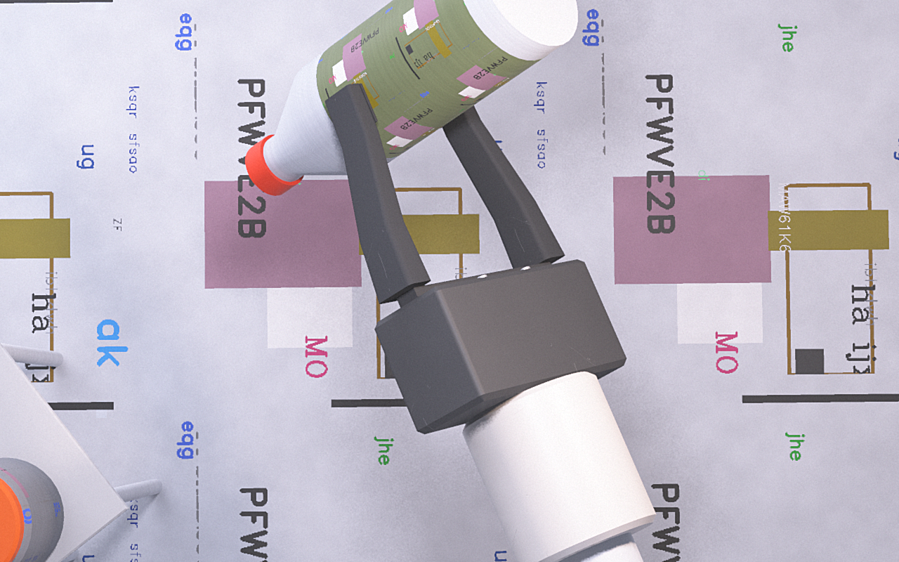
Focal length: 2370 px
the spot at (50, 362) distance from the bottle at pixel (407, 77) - 0.47m
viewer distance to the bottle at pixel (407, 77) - 1.15m
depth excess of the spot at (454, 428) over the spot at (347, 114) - 0.41m
